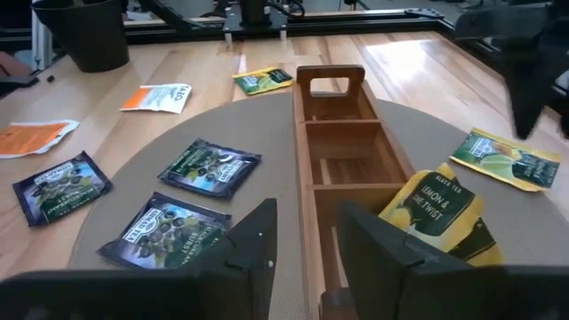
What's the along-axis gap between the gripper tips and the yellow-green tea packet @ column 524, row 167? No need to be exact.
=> about 14 cm
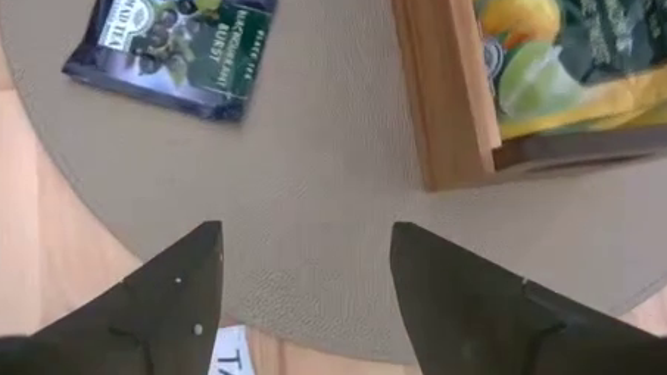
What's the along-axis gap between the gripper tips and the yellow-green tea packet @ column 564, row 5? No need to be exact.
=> about 8 cm
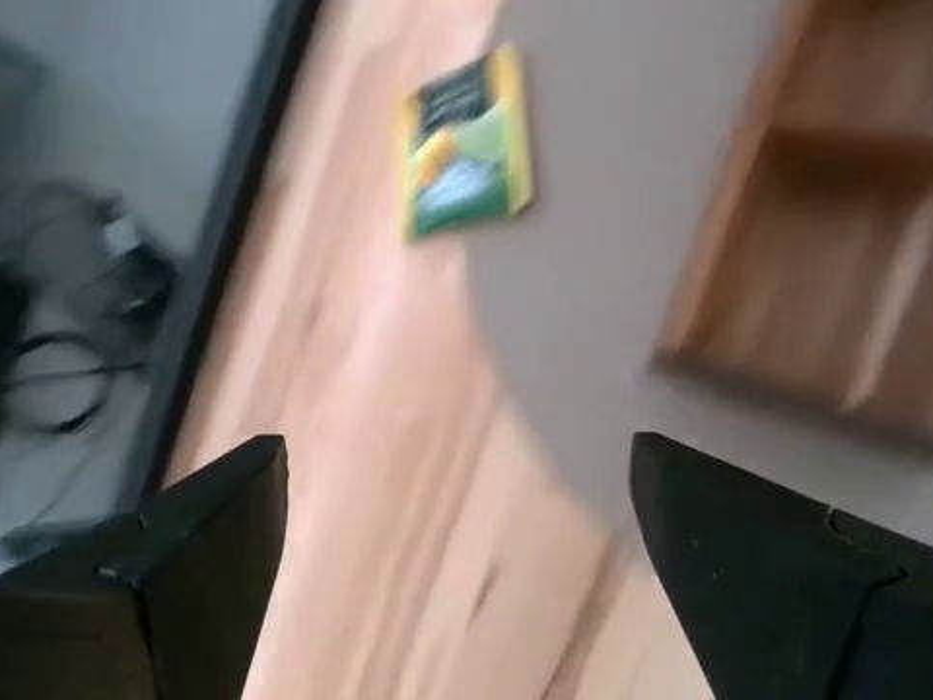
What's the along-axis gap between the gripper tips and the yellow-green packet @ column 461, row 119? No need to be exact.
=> about 21 cm
